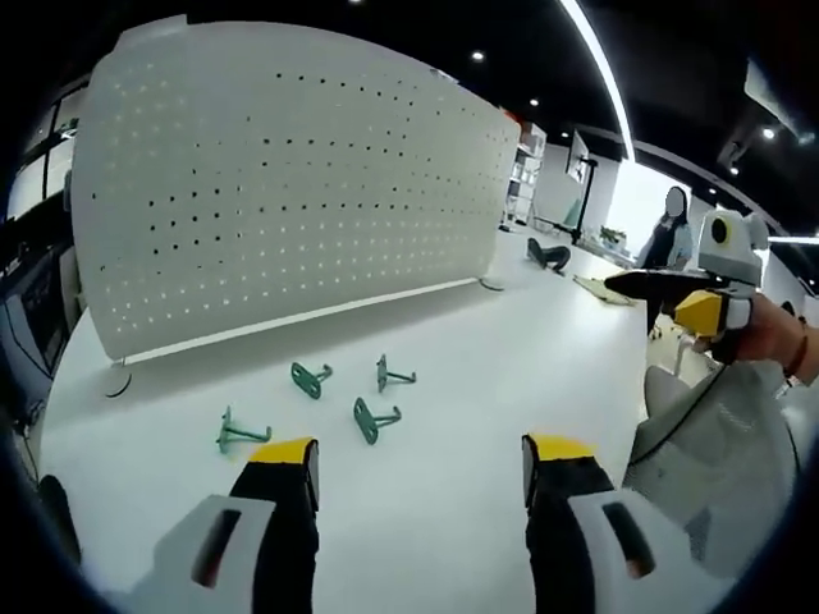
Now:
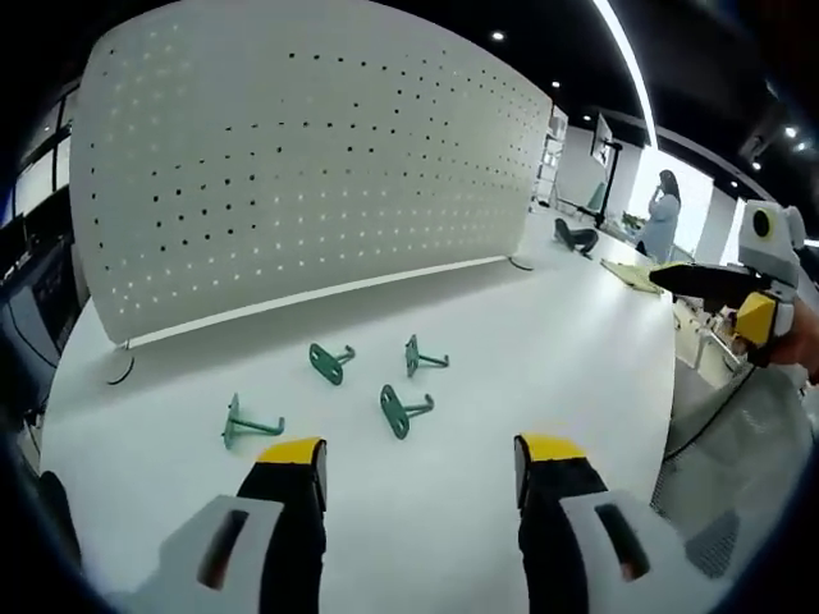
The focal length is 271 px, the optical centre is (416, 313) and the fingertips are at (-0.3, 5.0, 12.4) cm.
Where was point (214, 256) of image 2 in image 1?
[205, 282]
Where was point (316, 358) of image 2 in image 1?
[298, 376]
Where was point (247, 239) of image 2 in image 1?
[235, 268]
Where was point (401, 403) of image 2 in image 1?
[371, 414]
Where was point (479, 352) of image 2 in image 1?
[448, 370]
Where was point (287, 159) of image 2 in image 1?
[271, 193]
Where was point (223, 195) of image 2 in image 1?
[213, 226]
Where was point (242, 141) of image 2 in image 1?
[231, 175]
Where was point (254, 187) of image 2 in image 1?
[241, 220]
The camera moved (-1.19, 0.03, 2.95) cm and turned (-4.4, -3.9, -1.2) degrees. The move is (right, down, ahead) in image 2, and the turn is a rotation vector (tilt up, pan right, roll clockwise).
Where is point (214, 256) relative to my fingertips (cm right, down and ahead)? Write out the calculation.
In image 1: (205, 282)
Lens distortion: too large to triangulate
Depth by eye: about 21.6 cm
Right of the camera: about -20.6 cm
Down from the camera: about -5.8 cm
Offset = (right, down, depth) - fingertips = (-20.6, -5.8, 21.6) - (-0.3, 5.0, 12.4) = (-20.3, -10.8, 9.2) cm
Between the fingers? no
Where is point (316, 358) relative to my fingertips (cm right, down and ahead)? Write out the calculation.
In image 1: (298, 376)
Lens distortion: small
Corrected for the turn = (298, 376) rotated by (4.4, 3.9, 1.2) degrees = (320, 351)
Disparity in y = 351 - 358 = -7 px, too small to triangulate
Depth by eye: about 22.6 cm
Right of the camera: about -8.8 cm
Down from the camera: about 4.0 cm
Offset = (right, down, depth) - fingertips = (-8.8, 4.0, 22.6) - (-0.3, 5.0, 12.4) = (-8.5, -1.0, 10.2) cm
Between the fingers? no
